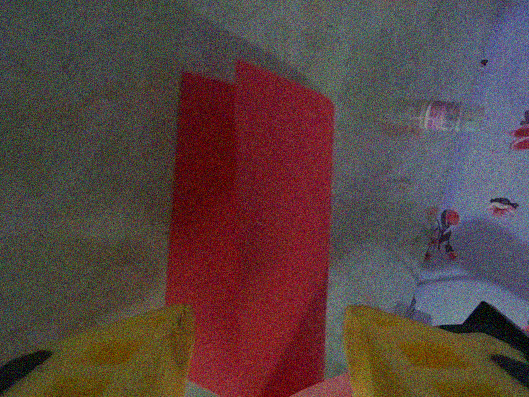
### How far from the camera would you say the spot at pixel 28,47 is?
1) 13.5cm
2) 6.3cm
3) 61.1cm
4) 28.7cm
2

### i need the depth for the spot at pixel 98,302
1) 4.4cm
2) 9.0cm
2

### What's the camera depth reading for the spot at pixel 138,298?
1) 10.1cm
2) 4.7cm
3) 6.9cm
1

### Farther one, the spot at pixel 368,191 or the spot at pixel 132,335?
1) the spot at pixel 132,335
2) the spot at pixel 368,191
2

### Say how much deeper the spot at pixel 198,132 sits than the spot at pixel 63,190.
2.3cm

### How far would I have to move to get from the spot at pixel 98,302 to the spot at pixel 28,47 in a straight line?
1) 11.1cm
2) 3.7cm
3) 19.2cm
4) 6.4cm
4

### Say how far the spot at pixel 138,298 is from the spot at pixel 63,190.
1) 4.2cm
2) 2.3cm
1

